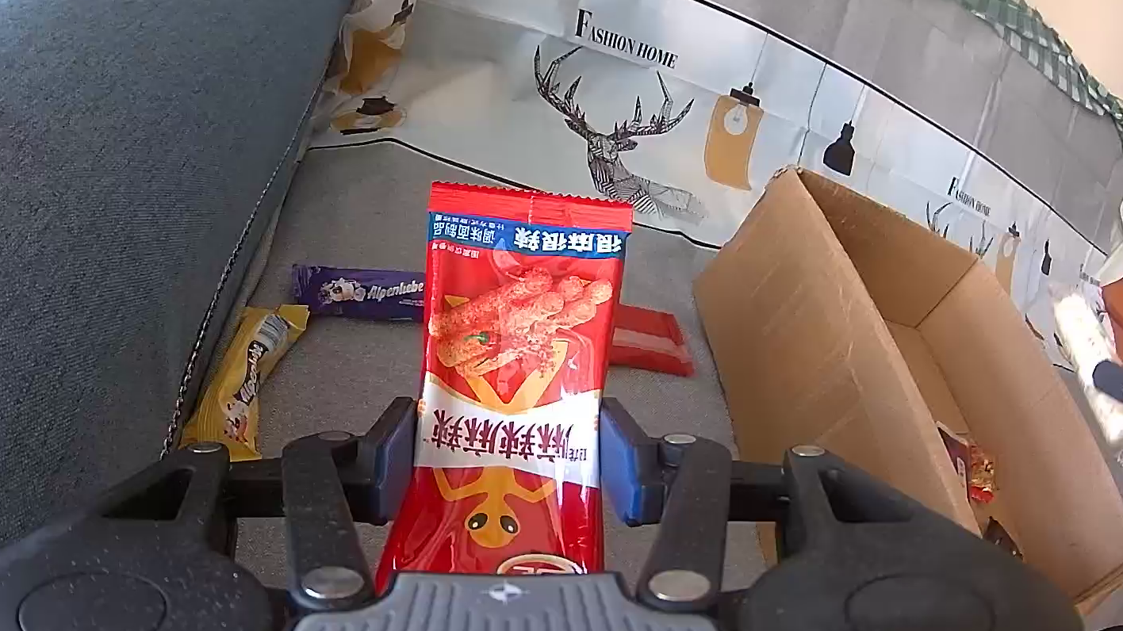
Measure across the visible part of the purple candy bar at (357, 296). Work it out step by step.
Actual span ~ 2.6 cm
Edges: (356, 317), (359, 268)
Span in pixels = sqrt((359 - 356)**2 + (317 - 268)**2) = 49 px
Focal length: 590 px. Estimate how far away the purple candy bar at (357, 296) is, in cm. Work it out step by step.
Distance = focal length * actual span / span in pixels = 590 * 2.6 / 49 = 31.3 cm
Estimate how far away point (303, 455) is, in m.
0.090
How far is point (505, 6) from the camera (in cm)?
52.2
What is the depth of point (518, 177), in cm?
47.4
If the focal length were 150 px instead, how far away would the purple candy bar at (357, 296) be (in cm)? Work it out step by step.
Distance = focal length * actual span / span in pixels = 150 * 2.6 / 49 = 8.0 cm
